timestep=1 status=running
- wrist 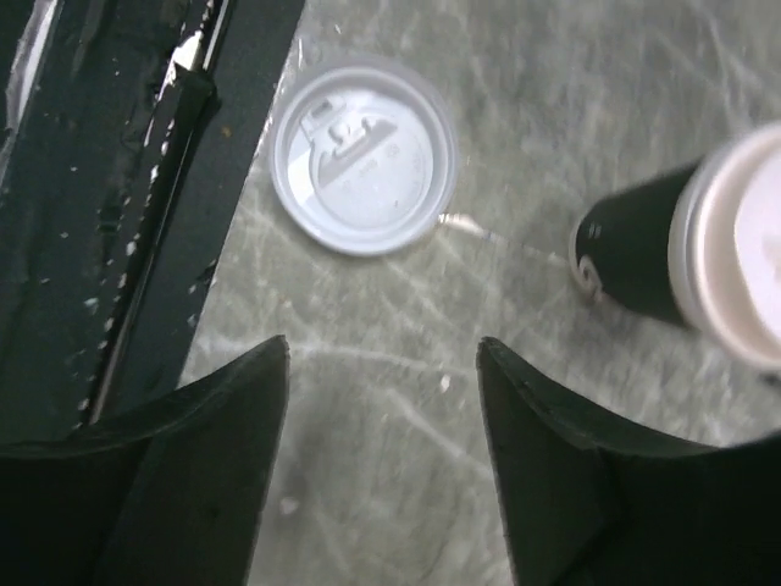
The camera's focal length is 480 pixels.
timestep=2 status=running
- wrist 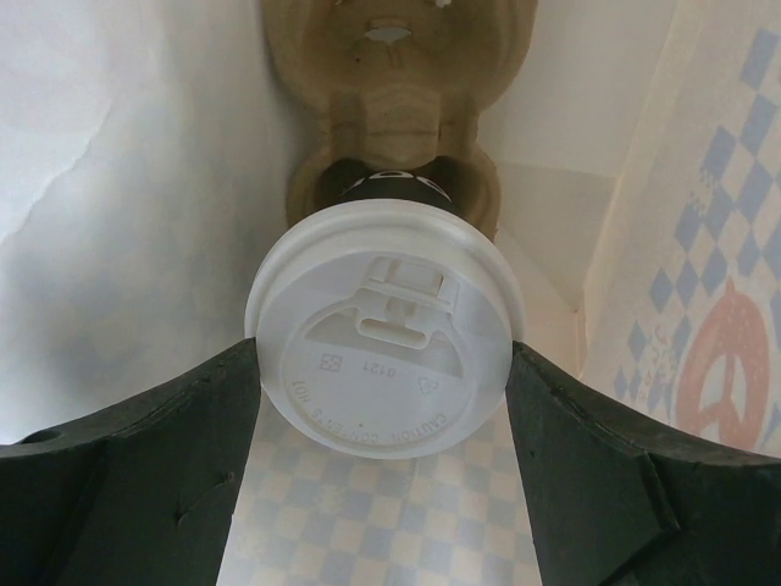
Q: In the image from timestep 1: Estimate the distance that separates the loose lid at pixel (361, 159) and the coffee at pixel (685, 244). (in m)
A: 0.150
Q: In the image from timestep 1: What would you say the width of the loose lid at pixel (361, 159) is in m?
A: 0.097
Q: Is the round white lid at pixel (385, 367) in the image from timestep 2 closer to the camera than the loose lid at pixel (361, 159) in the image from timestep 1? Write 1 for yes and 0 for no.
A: 1
